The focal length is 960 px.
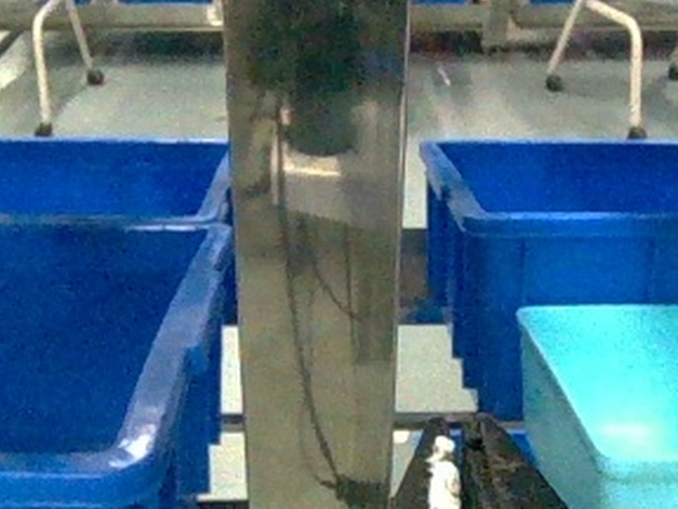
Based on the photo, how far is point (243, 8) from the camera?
0.200 m

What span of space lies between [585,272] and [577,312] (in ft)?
0.115

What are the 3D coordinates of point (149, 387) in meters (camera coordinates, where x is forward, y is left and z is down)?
(0.418, 0.082, 0.058)

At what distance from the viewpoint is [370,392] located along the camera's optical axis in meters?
0.249

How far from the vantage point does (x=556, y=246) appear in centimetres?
72.0

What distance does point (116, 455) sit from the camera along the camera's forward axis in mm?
356

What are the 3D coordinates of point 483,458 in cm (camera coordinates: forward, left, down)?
(8.9, -1.3, 1.9)

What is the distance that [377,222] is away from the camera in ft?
0.675

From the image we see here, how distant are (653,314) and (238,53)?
1.926 ft

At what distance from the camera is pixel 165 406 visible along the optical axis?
40.1 cm

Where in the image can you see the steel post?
(318,199)

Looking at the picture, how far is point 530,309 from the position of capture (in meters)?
0.717

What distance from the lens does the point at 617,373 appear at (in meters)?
0.727

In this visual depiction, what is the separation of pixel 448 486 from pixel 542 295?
66.7 cm
